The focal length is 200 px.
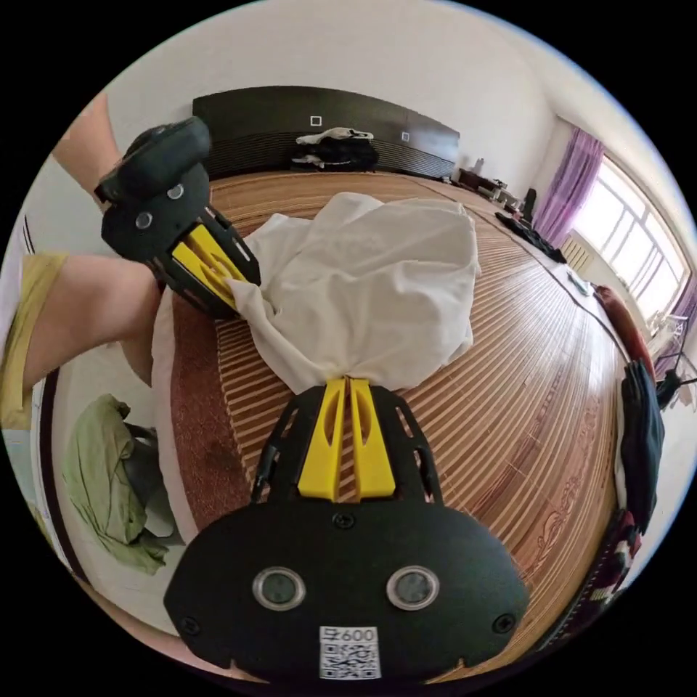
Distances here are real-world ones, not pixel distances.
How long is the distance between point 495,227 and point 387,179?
0.548m

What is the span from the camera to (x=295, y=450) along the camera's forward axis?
0.234ft

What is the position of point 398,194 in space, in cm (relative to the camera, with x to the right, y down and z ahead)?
(18.0, -60.5, 60.6)

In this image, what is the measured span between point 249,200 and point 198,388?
565mm

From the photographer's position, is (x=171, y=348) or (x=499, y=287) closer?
(x=171, y=348)

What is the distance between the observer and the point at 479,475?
168mm

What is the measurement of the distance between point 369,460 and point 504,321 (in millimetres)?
367

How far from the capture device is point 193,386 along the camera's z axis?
7.09 inches

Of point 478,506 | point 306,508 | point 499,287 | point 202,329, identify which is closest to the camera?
point 306,508

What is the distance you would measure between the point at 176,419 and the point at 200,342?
93 millimetres

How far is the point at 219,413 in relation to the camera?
17.0cm

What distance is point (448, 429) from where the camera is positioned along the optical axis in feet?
0.627

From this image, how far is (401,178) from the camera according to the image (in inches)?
32.97

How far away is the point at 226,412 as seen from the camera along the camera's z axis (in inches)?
6.73

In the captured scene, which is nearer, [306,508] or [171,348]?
[306,508]

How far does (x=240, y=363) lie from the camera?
196mm

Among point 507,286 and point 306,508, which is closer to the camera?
point 306,508

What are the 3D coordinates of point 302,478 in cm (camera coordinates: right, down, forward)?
(-1.6, 4.1, 6.1)

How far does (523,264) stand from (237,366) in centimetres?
79.2

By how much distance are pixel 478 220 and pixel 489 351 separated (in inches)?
29.64

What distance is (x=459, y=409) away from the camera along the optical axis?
0.205 metres

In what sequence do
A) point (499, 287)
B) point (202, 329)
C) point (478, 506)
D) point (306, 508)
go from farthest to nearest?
point (499, 287), point (202, 329), point (478, 506), point (306, 508)

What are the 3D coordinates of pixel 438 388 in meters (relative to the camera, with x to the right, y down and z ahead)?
(0.098, 0.035, 0.213)
